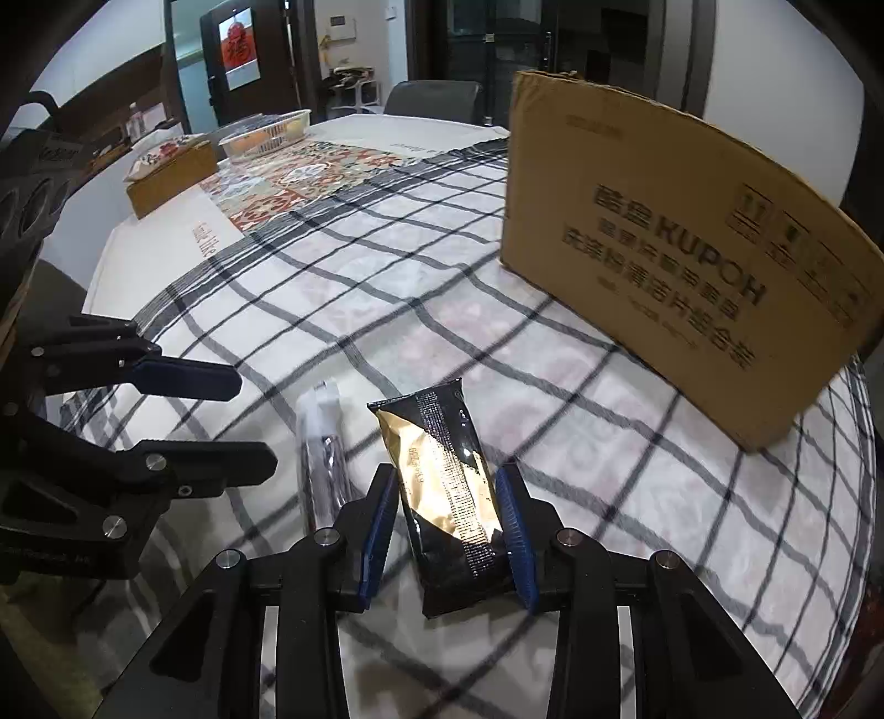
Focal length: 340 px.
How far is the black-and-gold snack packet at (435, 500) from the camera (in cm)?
11.8
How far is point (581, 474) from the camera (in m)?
0.16
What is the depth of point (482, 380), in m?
0.19
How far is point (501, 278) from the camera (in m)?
0.25
